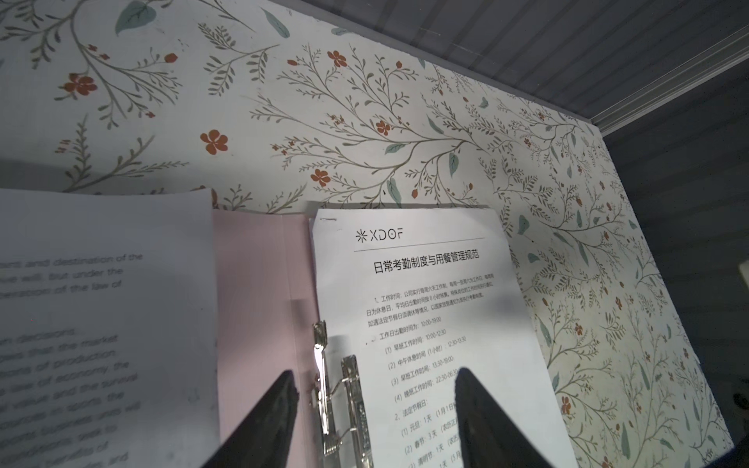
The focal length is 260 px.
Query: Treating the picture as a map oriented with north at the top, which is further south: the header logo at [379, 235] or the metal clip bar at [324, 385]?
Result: The metal clip bar
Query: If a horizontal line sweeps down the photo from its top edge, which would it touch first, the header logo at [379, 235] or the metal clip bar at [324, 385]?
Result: The header logo
